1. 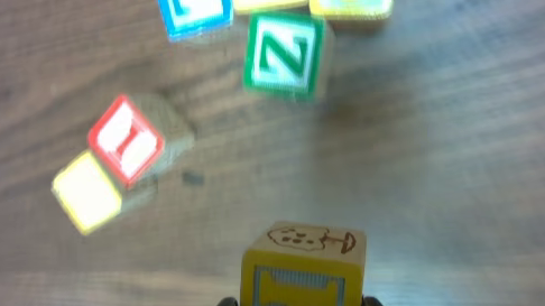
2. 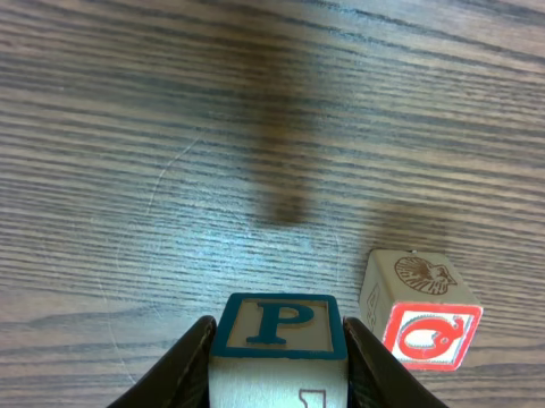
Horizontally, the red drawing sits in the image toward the right.
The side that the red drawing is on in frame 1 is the left.
